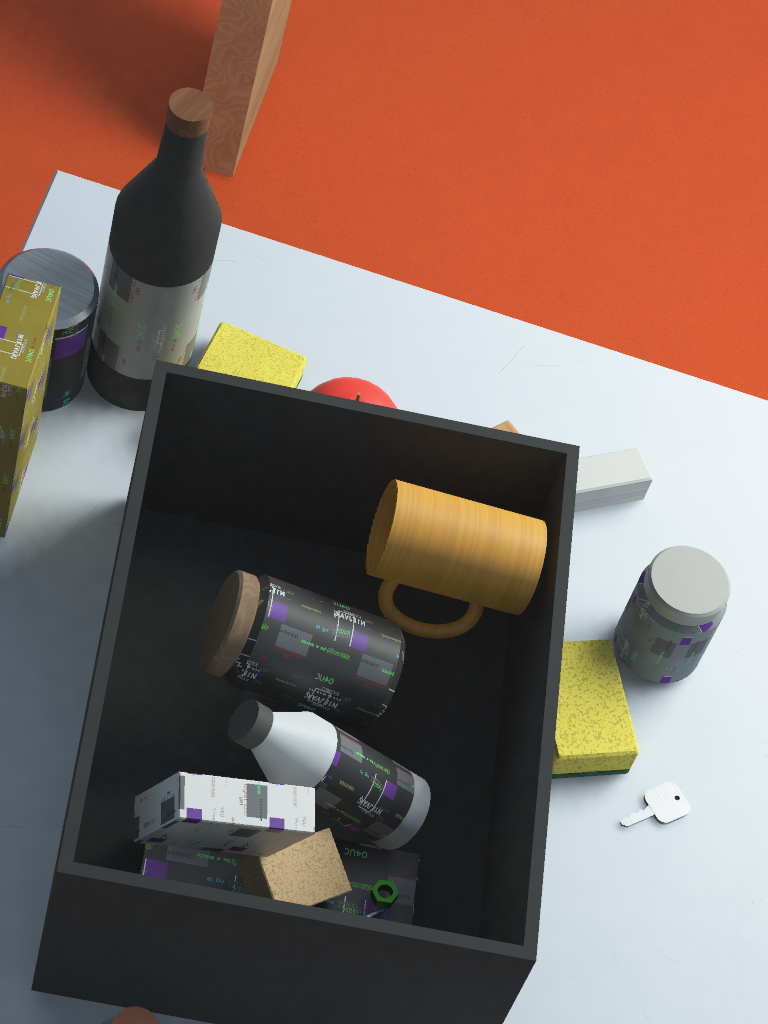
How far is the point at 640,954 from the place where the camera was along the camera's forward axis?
202.6 centimetres

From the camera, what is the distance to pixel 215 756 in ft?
6.713

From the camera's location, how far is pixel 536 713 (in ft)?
6.395

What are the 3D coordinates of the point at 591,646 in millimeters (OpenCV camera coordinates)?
(150, 97, 2124)

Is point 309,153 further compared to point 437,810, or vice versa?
point 309,153

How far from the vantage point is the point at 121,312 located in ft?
6.945

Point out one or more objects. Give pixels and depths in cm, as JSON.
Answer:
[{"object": "bottle", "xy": [335, 772], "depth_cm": 192.4}, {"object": "nut", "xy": [385, 887], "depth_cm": 195.6}]

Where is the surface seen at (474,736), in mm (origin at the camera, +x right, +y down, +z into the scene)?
(64, 160, 2096)

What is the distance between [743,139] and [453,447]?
6.086 ft

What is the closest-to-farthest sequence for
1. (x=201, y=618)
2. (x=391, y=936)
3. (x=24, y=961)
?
(x=391, y=936) < (x=24, y=961) < (x=201, y=618)

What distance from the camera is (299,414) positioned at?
2038 millimetres

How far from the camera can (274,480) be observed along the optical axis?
2.105 metres

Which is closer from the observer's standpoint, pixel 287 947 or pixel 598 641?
pixel 287 947

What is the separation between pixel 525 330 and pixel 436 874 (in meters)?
0.495

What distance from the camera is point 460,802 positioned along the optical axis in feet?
6.769

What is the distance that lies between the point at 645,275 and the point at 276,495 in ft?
5.245

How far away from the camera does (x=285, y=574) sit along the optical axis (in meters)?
2.143

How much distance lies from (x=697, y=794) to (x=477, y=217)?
1639 millimetres
